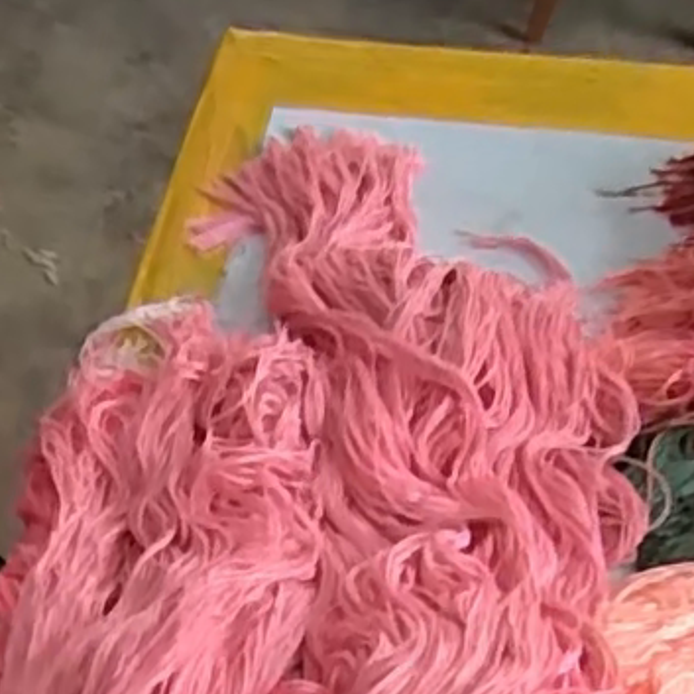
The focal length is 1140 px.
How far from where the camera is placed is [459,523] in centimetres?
47.8

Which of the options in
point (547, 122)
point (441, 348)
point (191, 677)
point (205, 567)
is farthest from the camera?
point (547, 122)

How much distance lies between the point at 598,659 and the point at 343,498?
12.5cm

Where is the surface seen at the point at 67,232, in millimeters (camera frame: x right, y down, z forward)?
(-414, -168, 1665)

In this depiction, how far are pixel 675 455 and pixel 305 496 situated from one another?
0.174 meters

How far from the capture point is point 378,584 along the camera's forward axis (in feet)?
1.467

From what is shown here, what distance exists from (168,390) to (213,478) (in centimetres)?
6.5

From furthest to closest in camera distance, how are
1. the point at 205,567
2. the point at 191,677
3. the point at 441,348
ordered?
the point at 441,348 > the point at 205,567 > the point at 191,677

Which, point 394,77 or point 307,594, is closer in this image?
point 307,594

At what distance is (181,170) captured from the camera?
695mm

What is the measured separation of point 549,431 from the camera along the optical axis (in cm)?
54.0

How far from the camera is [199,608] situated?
1.384 ft

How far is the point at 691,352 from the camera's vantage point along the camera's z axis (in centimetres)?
55.7

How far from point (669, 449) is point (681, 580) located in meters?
0.065

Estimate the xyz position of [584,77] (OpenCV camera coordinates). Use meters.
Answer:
(0.151, -0.172, 0.763)

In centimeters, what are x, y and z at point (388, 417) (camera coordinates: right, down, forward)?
(1.8, 3.2, 50.8)

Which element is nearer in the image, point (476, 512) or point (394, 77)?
point (476, 512)

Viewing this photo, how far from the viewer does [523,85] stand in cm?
76.2

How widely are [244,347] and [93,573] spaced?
0.432 feet

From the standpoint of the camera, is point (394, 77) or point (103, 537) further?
point (394, 77)

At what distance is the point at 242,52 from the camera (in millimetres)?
784

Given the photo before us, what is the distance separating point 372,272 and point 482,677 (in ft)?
0.789

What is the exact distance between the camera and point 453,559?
456 millimetres
